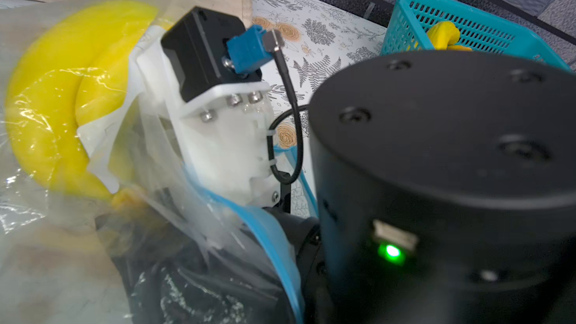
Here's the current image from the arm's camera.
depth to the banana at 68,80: 16.4 cm.
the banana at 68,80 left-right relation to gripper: Left.
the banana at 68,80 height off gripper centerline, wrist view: Up 5.1 cm.
